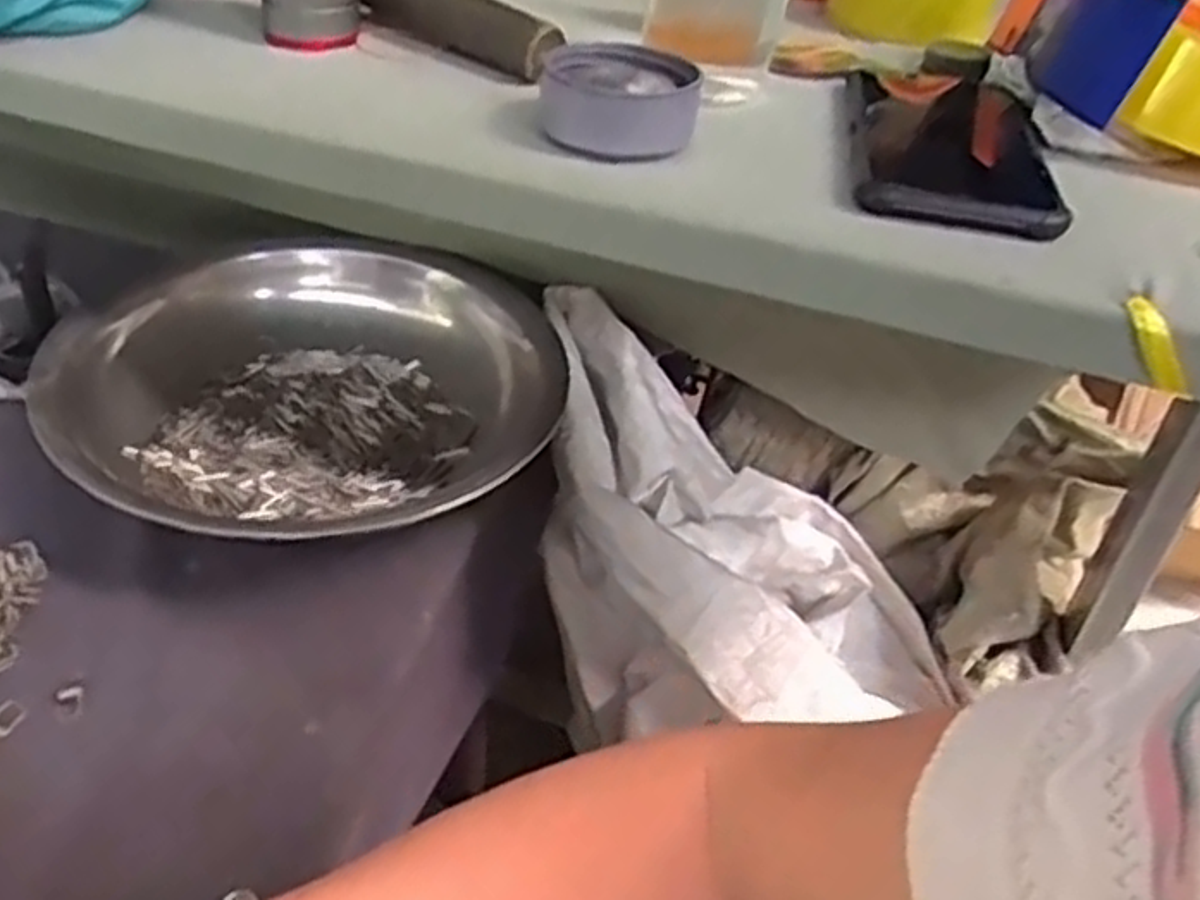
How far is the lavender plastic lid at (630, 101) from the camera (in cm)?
46.7
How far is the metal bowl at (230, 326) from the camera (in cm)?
56.9
